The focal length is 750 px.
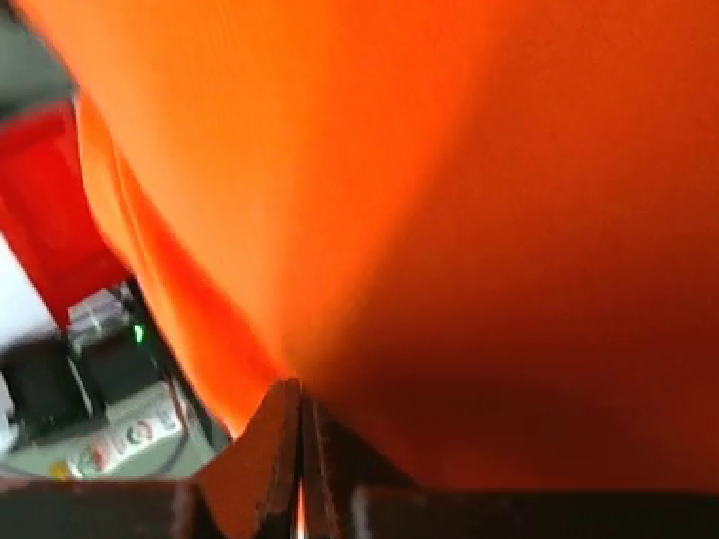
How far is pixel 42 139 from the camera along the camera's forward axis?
1.490 feet

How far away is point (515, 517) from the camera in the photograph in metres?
0.040

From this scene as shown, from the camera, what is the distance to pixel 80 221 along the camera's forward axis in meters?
0.534

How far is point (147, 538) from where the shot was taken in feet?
0.115

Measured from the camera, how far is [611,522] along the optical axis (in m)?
0.040

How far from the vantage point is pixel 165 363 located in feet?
1.974

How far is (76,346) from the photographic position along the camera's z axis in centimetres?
59.6

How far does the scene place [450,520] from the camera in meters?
0.039

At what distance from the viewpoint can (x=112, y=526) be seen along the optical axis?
0.035m
